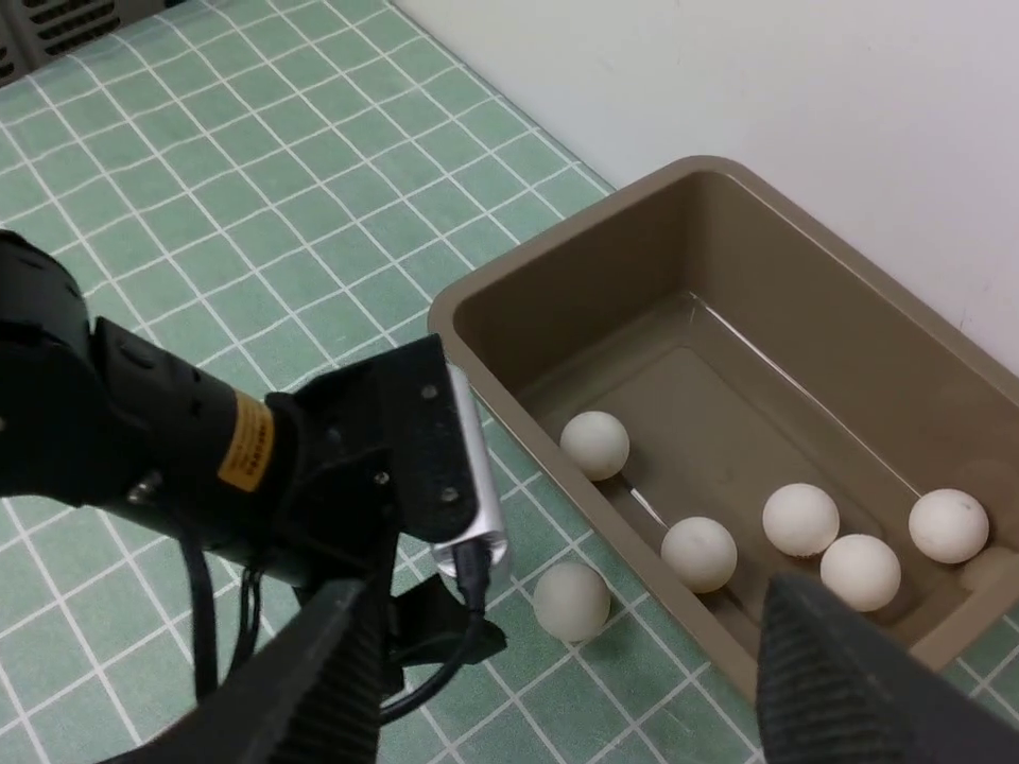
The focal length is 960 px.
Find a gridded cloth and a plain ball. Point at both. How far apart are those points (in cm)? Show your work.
Gridded cloth: pixel (266, 168), depth ≈ 70.4 cm
Plain ball: pixel (695, 548), depth ≈ 49.8 cm
Gap across the image ≈ 37.2 cm
Depth gap = 70.4 - 49.8 = 20.6 cm
Total distance = √(gap across the image² + depth gap²) = √(37.2² + 20.6²) = 42.5 cm
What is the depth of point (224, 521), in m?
0.305
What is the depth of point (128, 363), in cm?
28.7
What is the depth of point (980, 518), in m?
0.513
